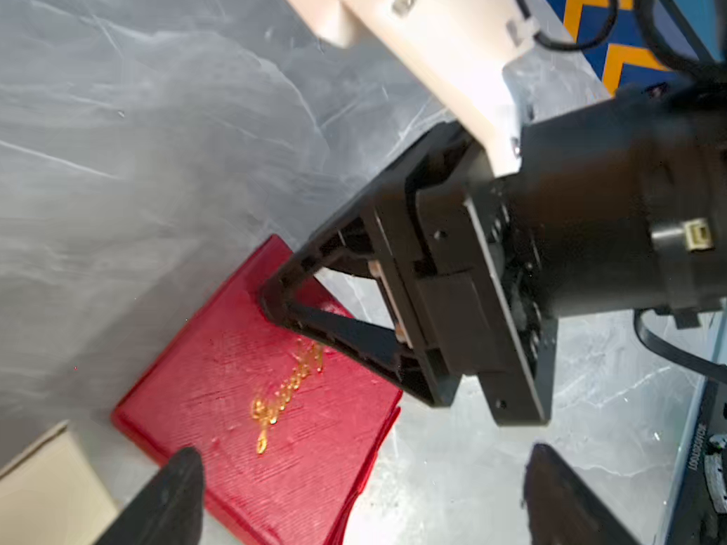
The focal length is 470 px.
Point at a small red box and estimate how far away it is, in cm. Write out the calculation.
Location: (286, 470)
Edges: (187, 323), (364, 485)
Size in the image = √((364 − 187)² + (485 − 323)²) = 240 px
Actual size ≈ 9.0 cm
Distance from the camera = focal length × actual size ÷ size in the image = 470 × 9.0 ÷ 240 = 17.6 cm
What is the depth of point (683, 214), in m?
0.112
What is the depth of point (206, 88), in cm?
25.4
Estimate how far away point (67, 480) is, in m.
0.139
